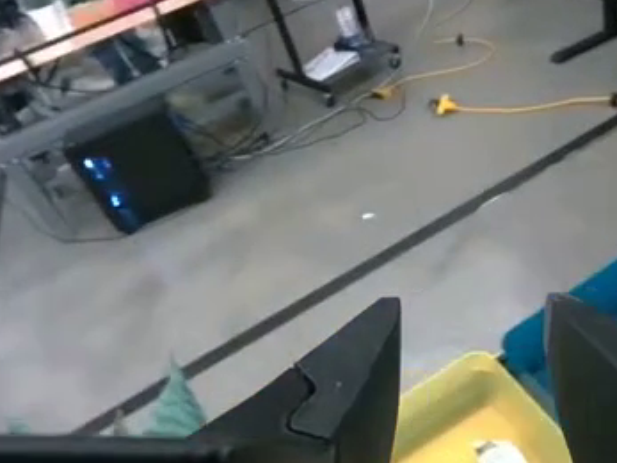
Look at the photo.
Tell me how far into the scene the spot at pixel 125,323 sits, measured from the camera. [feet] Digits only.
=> 7.8
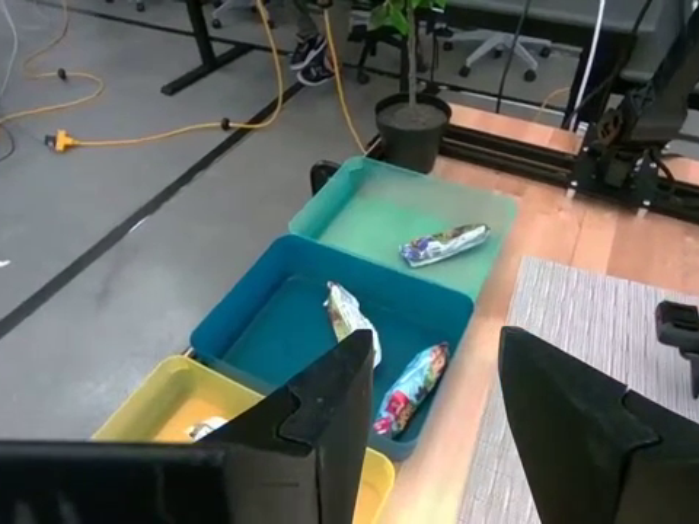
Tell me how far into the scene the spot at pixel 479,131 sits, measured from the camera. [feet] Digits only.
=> 2.7
